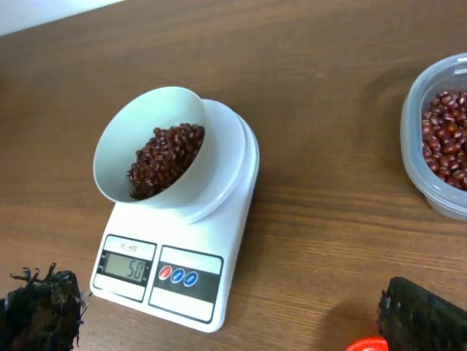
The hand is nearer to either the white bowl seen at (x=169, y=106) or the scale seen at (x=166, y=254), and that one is the scale.
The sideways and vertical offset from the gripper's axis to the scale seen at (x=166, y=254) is 6.6 cm left and 12.2 cm down.
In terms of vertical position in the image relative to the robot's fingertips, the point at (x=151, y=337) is further down.
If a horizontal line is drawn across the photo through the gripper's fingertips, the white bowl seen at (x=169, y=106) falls above it.
